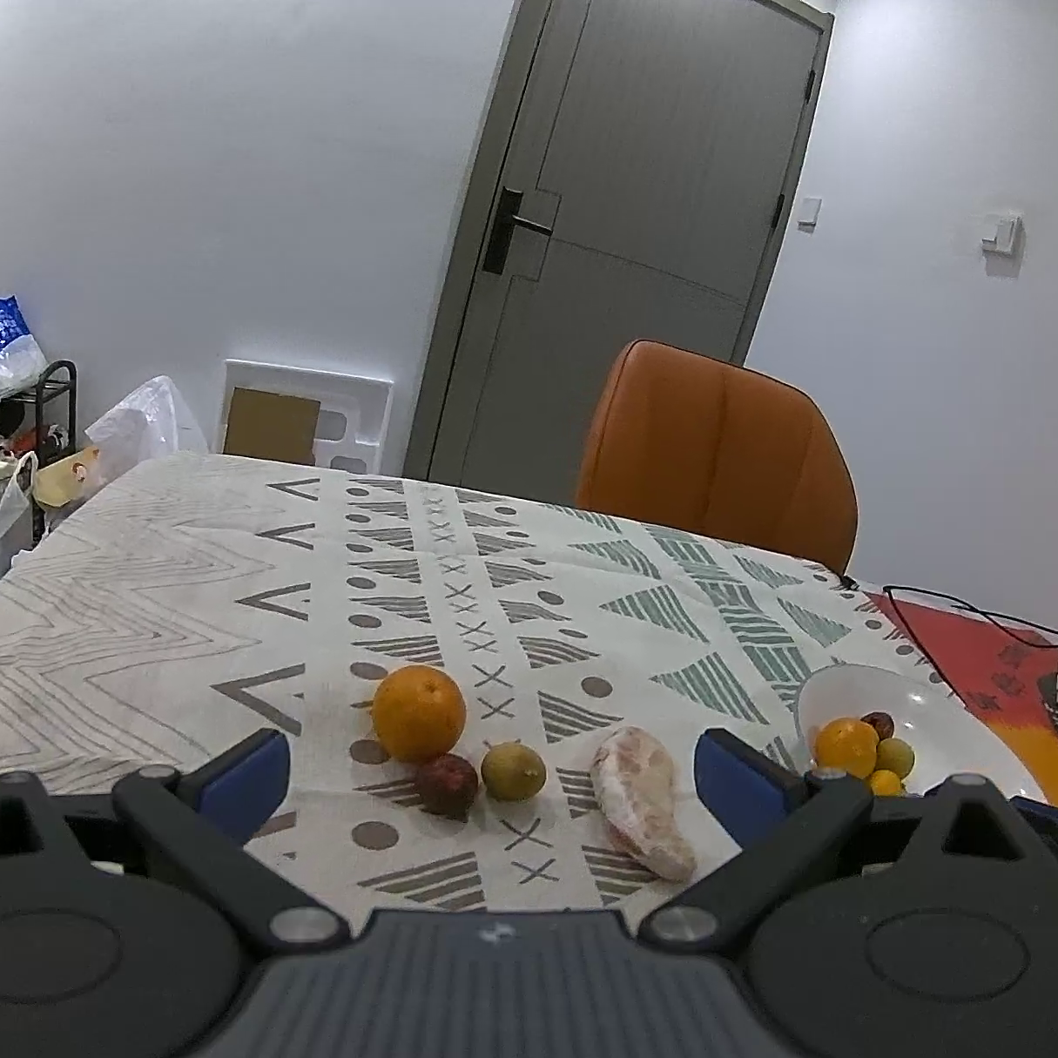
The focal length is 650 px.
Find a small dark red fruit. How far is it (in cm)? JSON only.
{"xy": [446, 784], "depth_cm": 24.8}
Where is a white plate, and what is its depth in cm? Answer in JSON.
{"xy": [948, 740], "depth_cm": 34.4}
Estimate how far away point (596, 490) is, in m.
0.74
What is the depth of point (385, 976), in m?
0.05
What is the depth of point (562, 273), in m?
1.54
